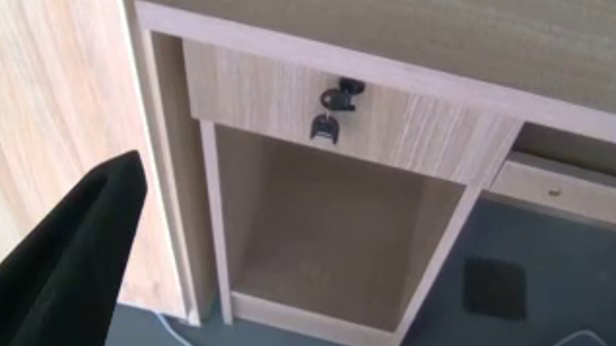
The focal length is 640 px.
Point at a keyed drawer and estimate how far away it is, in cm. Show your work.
Location: (422, 135)
Edge pixels: (188, 78), (506, 154)
Apparent size = sqrt((506 - 188)**2 + (154 - 78)**2) = 327 px
True size ~ 28.8 cm
Depth = focal length * true size / apparent size = 640 * 28.8 / 327 = 56.4 cm
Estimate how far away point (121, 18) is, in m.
0.51
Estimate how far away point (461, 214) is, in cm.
67.3
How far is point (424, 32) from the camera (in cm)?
50.2
